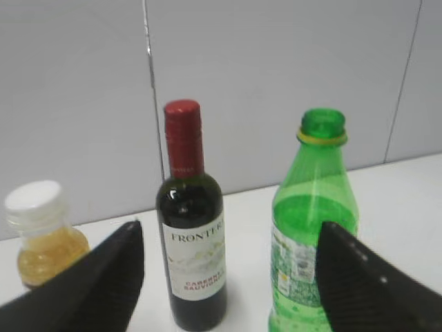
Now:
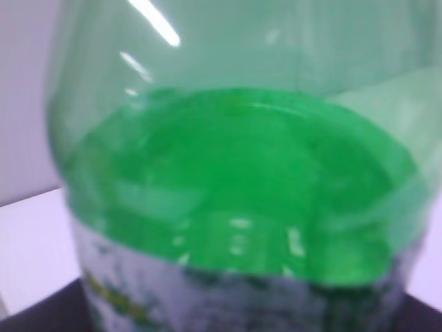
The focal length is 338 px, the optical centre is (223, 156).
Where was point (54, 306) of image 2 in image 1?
on the gripper
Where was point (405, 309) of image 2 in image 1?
on the gripper
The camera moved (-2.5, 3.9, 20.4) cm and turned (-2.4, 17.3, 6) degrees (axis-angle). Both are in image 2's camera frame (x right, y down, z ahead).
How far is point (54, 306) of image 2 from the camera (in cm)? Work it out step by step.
In image 1: it moves with the camera, so can't triangulate
Depth by eye: about 6.8 cm
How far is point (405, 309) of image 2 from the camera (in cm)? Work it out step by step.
In image 1: it moves with the camera, so can't triangulate
Depth by eye: about 7.0 cm
